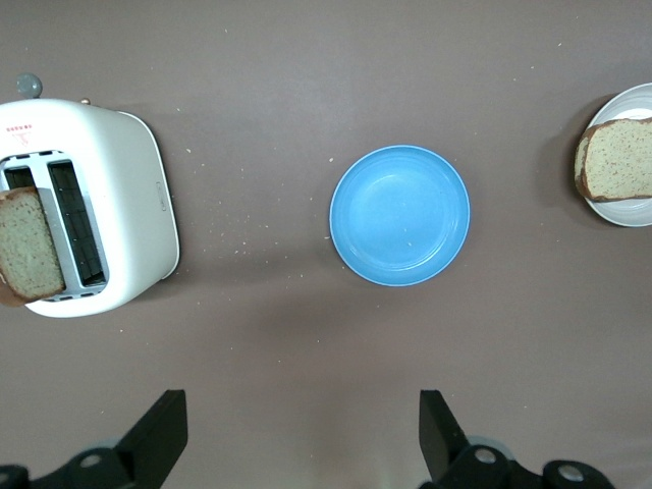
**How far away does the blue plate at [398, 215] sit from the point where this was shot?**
Around 570 mm.

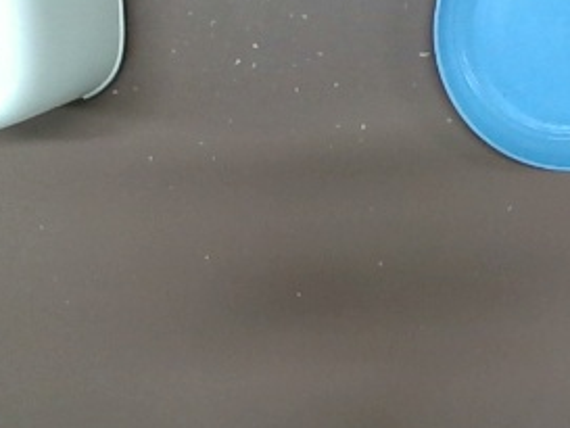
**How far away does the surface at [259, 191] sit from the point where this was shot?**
Around 614 mm.

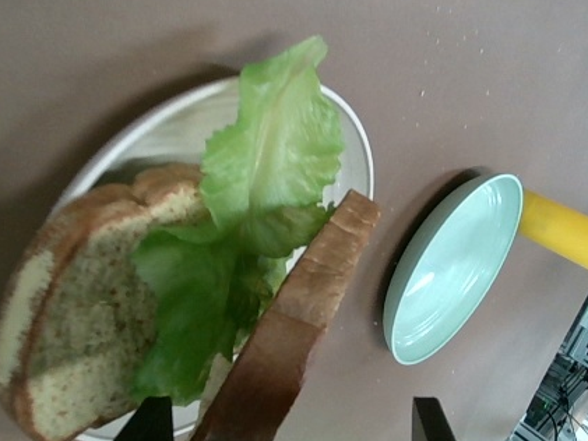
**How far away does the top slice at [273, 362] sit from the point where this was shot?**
Around 149 mm.

